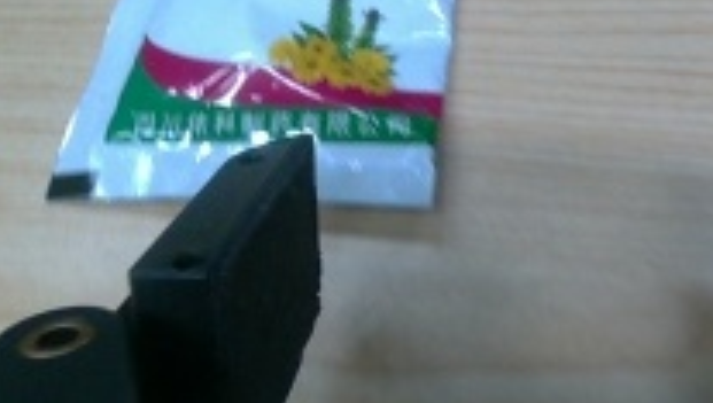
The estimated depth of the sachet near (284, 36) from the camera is 14 centimeters.
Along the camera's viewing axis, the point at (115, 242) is 13 centimeters out.
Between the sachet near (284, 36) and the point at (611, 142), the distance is 6 centimeters.
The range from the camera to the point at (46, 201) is 14 centimeters.
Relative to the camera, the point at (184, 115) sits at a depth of 14 centimeters.
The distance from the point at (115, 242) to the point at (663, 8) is 11 centimeters.
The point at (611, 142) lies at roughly 12 centimeters from the camera.
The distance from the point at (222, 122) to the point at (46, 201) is 3 centimeters.
